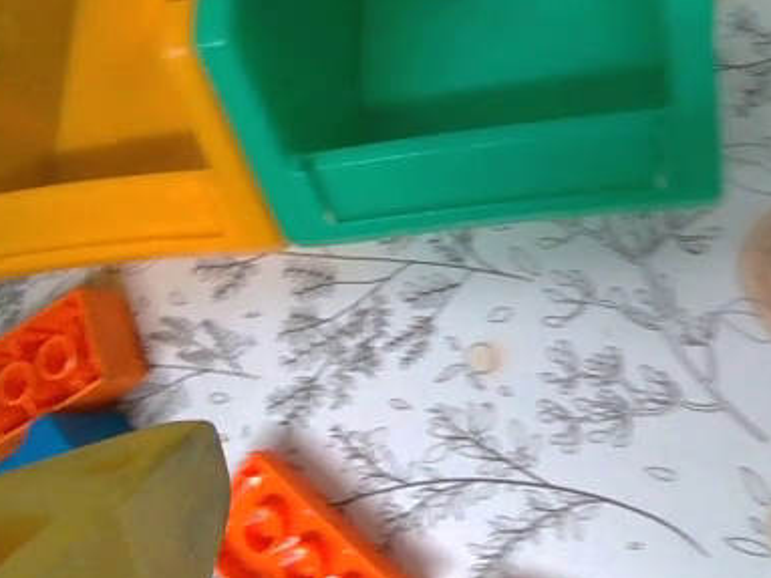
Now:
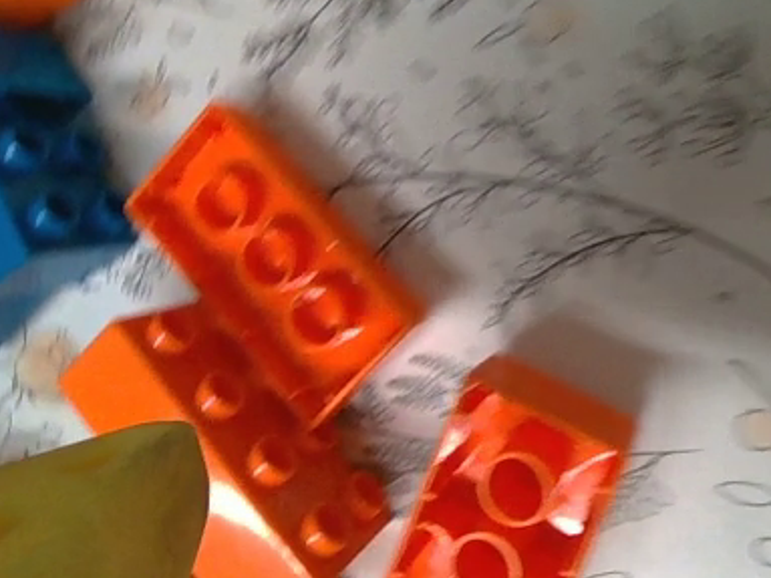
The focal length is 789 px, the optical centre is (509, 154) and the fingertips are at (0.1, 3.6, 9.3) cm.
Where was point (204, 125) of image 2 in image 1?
[245, 470]
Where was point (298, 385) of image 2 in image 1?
out of view
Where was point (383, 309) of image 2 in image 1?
out of view
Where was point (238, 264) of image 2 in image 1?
out of view
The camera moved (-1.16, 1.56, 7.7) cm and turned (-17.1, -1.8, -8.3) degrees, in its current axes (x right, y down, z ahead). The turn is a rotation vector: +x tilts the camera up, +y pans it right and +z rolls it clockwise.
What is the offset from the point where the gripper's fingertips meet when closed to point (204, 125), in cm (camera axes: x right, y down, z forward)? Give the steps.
Match in image 1: (245, 470)
Lens distortion: small
Corrected for the turn = (245, 470) rotated by (17.1, 1.8, 8.3) degrees = (264, 182)
Parallax in x = 264 - 204 = 60 px
Pixels from centre = 264 - 509 = -245 px
Depth = (focal length * move right - pixels from centre * move ahead) / parallax = (789 * (-1.16) - (-245) * 7.7) / 60 = (-915.24 - (-1886.5)) / 60 = 971.26 / 60 = 16.2 cm
Right of the camera = (x - centre x) * depth / focal length = (204 - 509) * 16.2 / 789 = -6.3 cm
Down from the camera = (y - centre y) * depth / focal length = (125 - 154) * 16.2 / 789 = -0.6 cm
From the fingertips = (right, down, depth) - fingertips = (-6.3, -0.6, 16.2) - (0.1, 3.6, 9.3) = (-6.4, -4.2, 6.9) cm
Between the fingers? no
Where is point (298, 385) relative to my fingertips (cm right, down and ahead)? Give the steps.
Match in image 1: out of view, so can't triangulate
Depth by eye: about 15.8 cm
Right of the camera = (x - centre x) * depth / focal length = (298 - 509) * 15.8 / 789 = -4.2 cm
Down from the camera = (y - centre y) * depth / focal length = (385 - 154) * 15.8 / 789 = 4.6 cm
From the fingertips = (right, down, depth) - fingertips = (-4.2, 4.6, 15.8) - (0.1, 3.6, 9.3) = (-4.3, 1.0, 6.5) cm
Between the fingers? no
